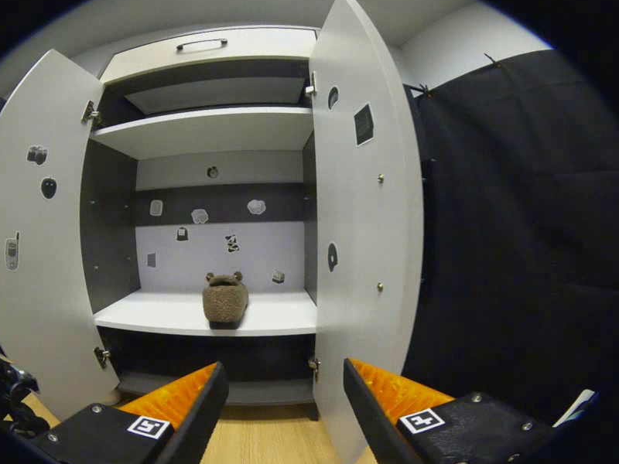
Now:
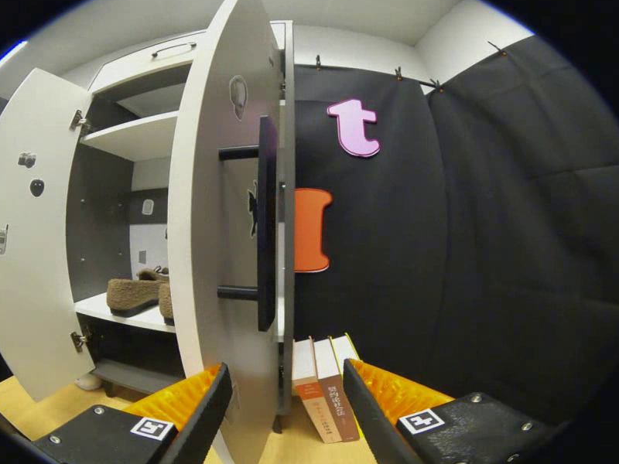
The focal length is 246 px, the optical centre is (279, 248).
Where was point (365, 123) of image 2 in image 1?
hidden
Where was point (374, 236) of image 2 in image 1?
hidden
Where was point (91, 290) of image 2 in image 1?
[106, 299]
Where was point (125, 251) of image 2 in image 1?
[133, 255]
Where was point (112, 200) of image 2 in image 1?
[118, 201]
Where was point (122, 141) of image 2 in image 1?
[132, 138]
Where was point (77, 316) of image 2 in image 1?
[98, 329]
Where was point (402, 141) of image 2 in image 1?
hidden
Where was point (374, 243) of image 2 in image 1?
hidden
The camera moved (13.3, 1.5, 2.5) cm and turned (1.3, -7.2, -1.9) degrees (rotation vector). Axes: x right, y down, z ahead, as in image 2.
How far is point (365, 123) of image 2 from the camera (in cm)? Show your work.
In image 1: hidden, so can't triangulate
Depth by eye ≈ 78.5 cm
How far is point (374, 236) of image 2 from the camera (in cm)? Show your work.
In image 1: hidden, so can't triangulate
Depth by eye ≈ 79.0 cm
